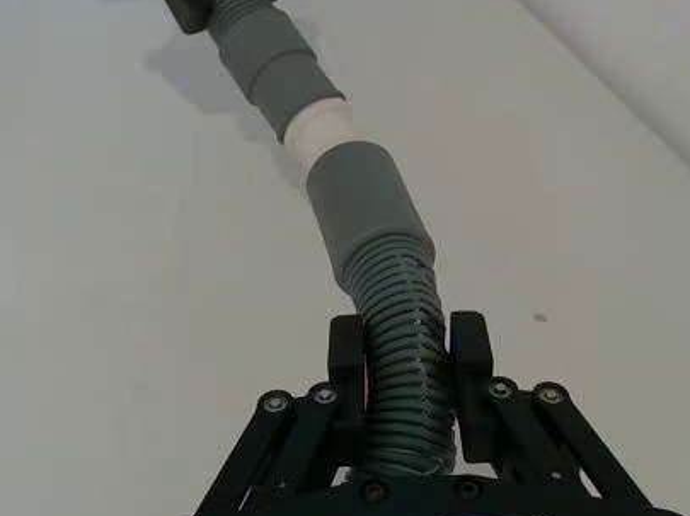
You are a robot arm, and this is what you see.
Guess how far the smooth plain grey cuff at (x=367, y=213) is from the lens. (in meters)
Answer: 0.181 m
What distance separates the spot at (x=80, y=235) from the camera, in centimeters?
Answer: 27.7 cm
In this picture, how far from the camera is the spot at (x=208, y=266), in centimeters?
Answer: 27.4 cm
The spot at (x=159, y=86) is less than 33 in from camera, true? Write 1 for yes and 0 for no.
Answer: 1
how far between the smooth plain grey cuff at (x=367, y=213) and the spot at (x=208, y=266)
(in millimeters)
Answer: 112 mm
